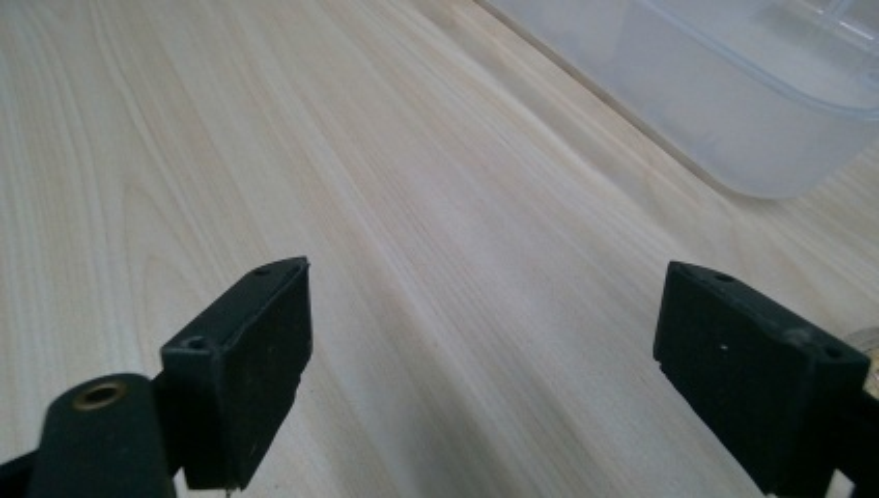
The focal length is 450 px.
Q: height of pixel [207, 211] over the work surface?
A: roughly 0mm
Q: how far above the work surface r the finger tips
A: roughly 40mm
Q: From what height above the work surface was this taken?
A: roughly 140mm
